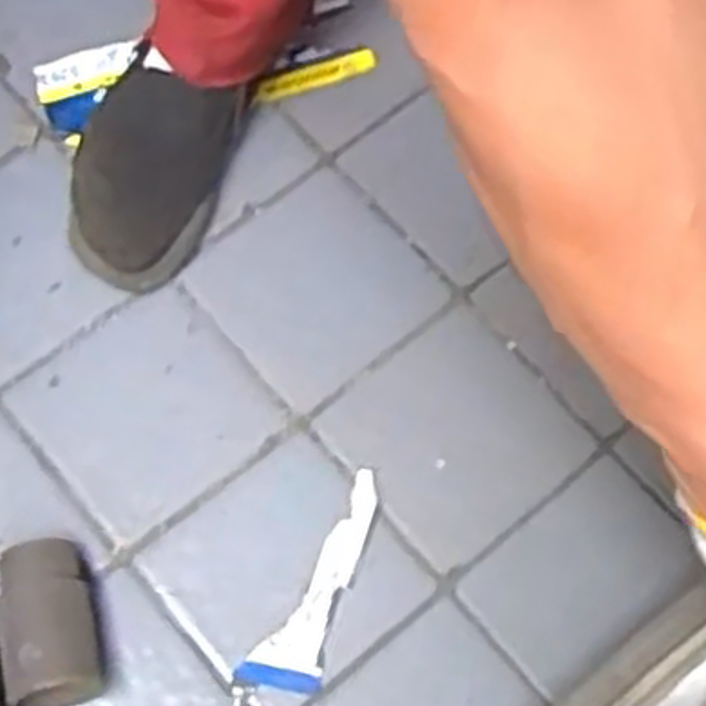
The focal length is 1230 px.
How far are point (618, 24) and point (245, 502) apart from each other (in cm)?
56.9

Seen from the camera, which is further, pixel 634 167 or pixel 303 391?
pixel 303 391

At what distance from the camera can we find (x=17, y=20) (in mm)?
1000

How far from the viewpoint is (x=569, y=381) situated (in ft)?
2.894

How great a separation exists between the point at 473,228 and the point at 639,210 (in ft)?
1.875

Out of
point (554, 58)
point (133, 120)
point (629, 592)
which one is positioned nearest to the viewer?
point (554, 58)

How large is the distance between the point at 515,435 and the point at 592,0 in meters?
0.562

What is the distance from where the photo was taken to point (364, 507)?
84.5 centimetres

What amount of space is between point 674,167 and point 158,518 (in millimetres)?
569

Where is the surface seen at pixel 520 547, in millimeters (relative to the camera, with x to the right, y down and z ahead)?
(115, 133, 834)

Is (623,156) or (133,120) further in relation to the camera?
(133,120)

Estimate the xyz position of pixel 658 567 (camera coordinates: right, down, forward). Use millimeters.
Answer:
(207, 146, 824)

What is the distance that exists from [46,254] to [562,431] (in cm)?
39.7

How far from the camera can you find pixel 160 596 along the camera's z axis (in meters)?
0.820

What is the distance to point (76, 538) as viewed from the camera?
830 mm

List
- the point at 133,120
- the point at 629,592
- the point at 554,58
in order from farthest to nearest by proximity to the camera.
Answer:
1. the point at 133,120
2. the point at 629,592
3. the point at 554,58

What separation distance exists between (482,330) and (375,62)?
247mm

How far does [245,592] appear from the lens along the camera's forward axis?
82.1 centimetres

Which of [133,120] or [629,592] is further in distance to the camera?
[133,120]

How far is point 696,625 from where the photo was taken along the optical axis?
2.296 ft

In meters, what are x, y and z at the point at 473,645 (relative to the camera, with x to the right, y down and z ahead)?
(0.080, 0.194, 0.809)

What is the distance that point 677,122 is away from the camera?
13.64 inches

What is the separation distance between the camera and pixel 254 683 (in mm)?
794
